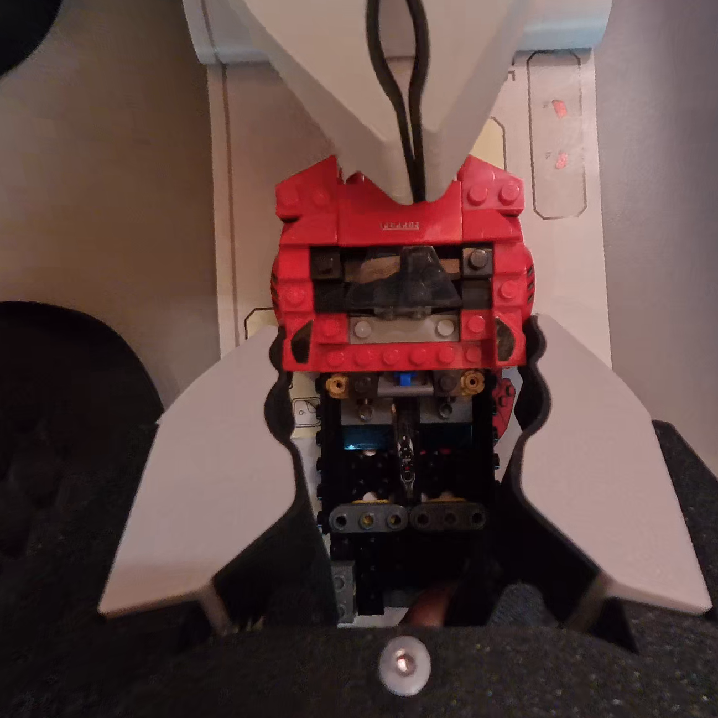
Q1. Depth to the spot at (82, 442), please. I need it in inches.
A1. From the lens, the spot at (82, 442) is about 5.6 in away.

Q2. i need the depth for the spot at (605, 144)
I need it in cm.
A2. The camera is separated from the spot at (605, 144) by 13.9 cm.

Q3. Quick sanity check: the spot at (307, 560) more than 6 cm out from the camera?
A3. yes

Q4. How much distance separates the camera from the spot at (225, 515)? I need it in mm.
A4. The distance between the lens and the spot at (225, 515) is 74 mm.

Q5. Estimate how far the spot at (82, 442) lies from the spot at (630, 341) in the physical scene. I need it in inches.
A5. A straight line from the spot at (630, 341) to the spot at (82, 442) would be 6.8 in long.

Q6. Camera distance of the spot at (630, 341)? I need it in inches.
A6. From the viewpoint of this photo, the spot at (630, 341) is 5.4 in away.

